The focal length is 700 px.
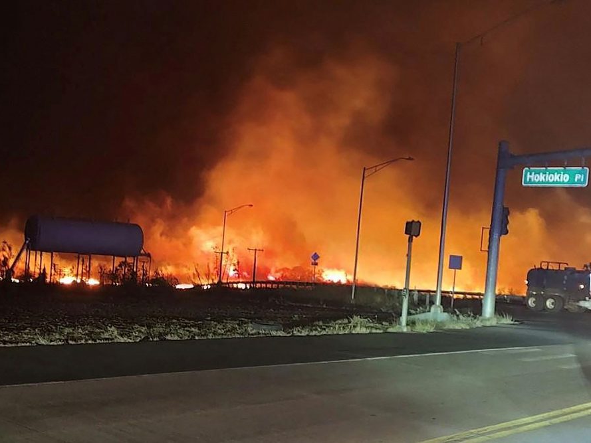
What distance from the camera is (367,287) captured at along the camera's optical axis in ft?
166

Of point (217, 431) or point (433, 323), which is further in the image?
point (433, 323)

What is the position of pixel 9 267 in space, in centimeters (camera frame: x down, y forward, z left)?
(302, 4517, 1854)

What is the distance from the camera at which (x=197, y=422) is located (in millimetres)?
7821

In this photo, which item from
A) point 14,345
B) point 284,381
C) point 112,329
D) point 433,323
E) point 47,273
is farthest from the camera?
point 47,273

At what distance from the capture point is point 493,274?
26.7 m

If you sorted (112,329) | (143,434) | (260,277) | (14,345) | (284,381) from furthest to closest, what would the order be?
1. (260,277)
2. (112,329)
3. (14,345)
4. (284,381)
5. (143,434)

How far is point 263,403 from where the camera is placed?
9.01m

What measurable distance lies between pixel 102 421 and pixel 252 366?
176 inches

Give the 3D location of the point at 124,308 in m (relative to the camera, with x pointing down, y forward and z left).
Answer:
(3.14, 25.12, 6.17)

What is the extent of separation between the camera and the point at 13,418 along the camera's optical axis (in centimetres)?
747

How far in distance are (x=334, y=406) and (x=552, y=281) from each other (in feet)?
111

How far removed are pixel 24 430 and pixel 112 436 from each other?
89cm

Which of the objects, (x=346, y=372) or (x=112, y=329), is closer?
(x=346, y=372)

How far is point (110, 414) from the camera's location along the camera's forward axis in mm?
7907

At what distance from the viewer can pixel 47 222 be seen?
143ft

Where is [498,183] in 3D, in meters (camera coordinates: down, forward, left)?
(-1.47, 26.98, -7.91)

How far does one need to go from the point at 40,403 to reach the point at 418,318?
688 inches

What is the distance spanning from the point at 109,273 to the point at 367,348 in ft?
113

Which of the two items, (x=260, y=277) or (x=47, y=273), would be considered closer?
(x=47, y=273)

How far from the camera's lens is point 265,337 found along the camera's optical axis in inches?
644

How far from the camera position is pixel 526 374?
12802 mm

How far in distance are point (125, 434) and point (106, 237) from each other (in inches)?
1601
